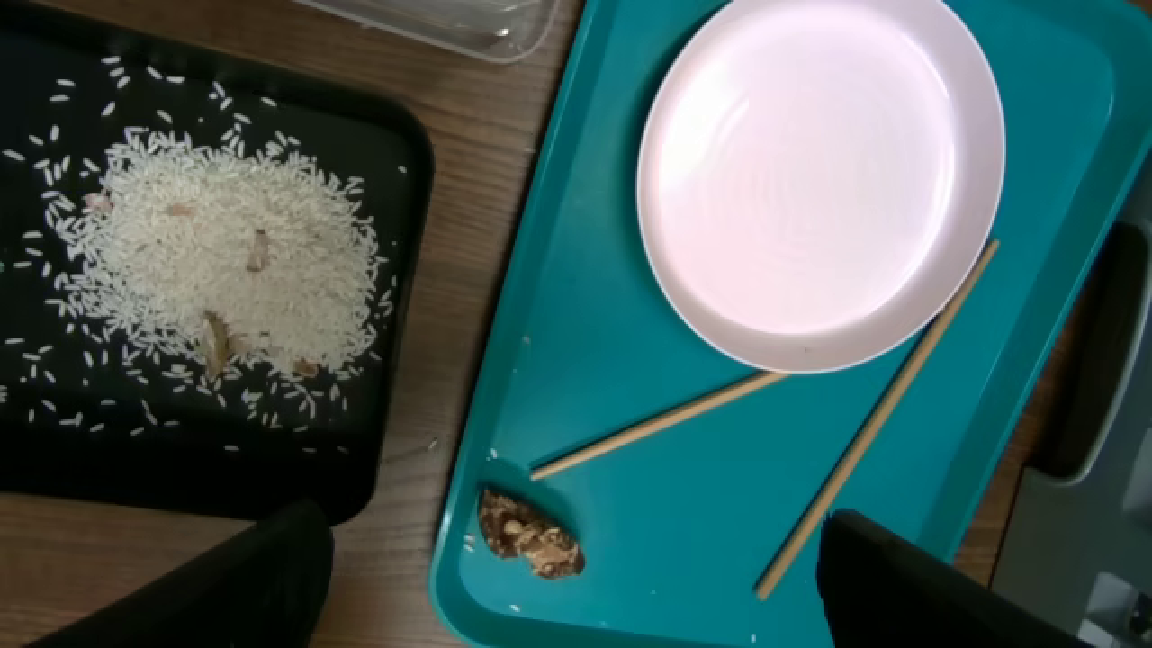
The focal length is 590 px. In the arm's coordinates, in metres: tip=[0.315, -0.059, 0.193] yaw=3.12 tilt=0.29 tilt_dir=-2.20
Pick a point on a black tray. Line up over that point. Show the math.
Black tray: pixel (162, 468)
Spot straight below the gripper: (508, 309)
Error right in the image ≈ -0.164 m
Error up in the image ≈ -0.077 m
Image right, in the arm's axes = (cos(yaw), sin(yaw)) = (cos(3.12), sin(3.12)) = (-1.000, 0.022)
Image up, in the arm's axes = (-sin(yaw), cos(yaw)) = (-0.022, -1.000)
Move = error right × image right + error up × image up = -0.164 × (-1.000, 0.022) + (-0.077) × (-0.022, -1.000) = (0.166, 0.073) m
Target = tip + move = (0.315, -0.059) + (0.166, 0.073) = (0.481, 0.014) m
Distance to move = √(0.166² + 0.073²) = 0.181 m
Lined up before moving (within 0.02 m)? 0.181 ≥ 0.02, so no
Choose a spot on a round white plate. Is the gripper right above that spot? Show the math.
Round white plate: pixel (821, 152)
Spot straight below the gripper: (508, 309)
Error right in the image ≈ 0.155 m
Error up in the image ≈ 0.076 m
Image right, in the arm's axes = (cos(yaw), sin(yaw)) = (cos(3.12), sin(3.12)) = (-1.000, 0.022)
Image up, in the arm's axes = (-sin(yaw), cos(yaw)) = (-0.022, -1.000)
Move = error right × image right + error up × image up = 0.155 × (-1.000, 0.022) + 0.076 × (-0.022, -1.000) = (-0.157, -0.073) m
Target = tip + move = (0.315, -0.059) + (-0.157, -0.073) = (0.158, -0.132) m
Distance to move = √((-0.157)² + (-0.073)²) = 0.173 m
Lined up (within 0.02 m)? 0.173 ≥ 0.02, so no
